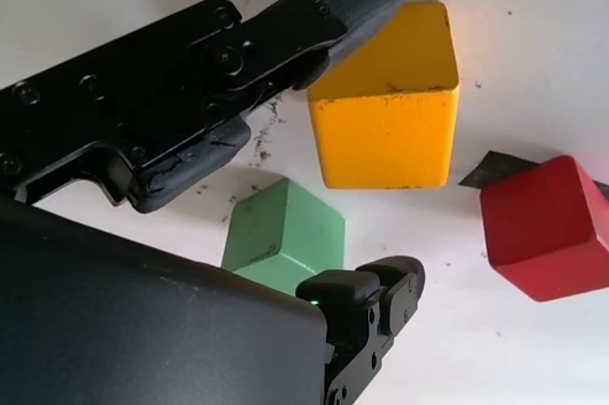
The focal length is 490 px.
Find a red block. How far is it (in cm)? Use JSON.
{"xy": [552, 229], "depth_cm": 21.2}
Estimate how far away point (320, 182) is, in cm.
26.5
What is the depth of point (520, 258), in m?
0.22
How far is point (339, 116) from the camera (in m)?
0.16
